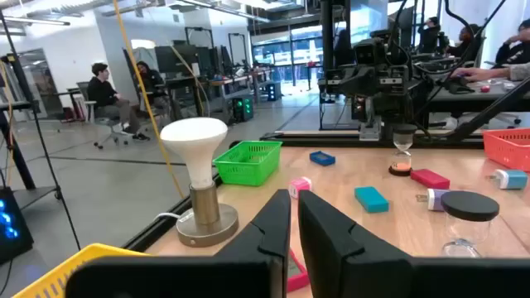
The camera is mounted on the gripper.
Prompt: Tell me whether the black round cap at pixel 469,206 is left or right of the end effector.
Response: right

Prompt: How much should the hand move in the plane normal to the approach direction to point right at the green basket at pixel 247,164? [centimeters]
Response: left 5.2, down 15.4

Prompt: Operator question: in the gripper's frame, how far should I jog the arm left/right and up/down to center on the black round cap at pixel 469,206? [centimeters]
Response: right 18.0, down 7.8

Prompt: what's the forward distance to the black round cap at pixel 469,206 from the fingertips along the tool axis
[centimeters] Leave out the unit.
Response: 12.2

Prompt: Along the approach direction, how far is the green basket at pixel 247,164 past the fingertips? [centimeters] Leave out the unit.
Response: 40.7

